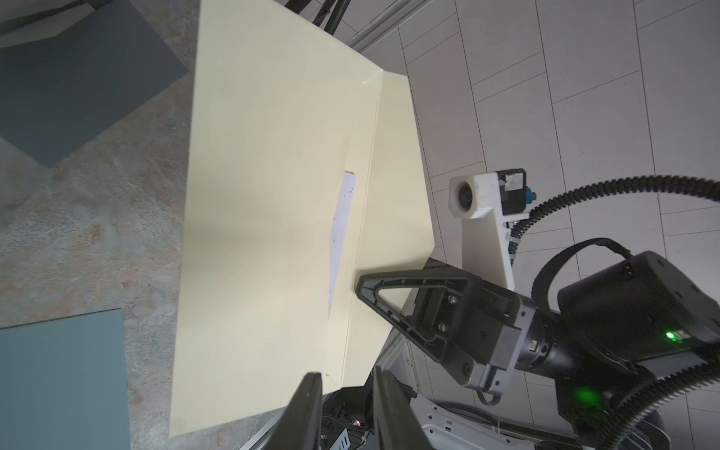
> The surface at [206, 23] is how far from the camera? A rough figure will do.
In camera coordinates, the surface at [206, 23] has a depth of 12 centimetres.
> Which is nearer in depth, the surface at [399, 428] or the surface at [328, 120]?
Out of the surface at [399, 428] and the surface at [328, 120], closest to the camera is the surface at [399, 428].
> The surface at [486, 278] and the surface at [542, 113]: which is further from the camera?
Checking the surface at [486, 278] against the surface at [542, 113], the farther from the camera turns out to be the surface at [542, 113].
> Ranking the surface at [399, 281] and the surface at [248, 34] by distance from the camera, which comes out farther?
Seen from the camera, of the surface at [399, 281] and the surface at [248, 34] the further one is the surface at [399, 281].
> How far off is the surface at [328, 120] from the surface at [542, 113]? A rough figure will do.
The direct distance between the surface at [542, 113] and the surface at [328, 120] works out to 54 centimetres.
